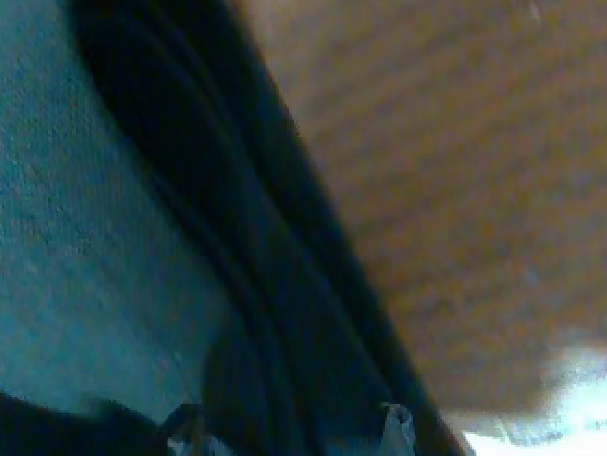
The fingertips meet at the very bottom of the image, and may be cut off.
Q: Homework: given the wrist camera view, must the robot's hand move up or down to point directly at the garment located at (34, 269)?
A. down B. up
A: B
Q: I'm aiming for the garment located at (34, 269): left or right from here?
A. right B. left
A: B
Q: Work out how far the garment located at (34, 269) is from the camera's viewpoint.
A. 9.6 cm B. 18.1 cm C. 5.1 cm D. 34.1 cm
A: A
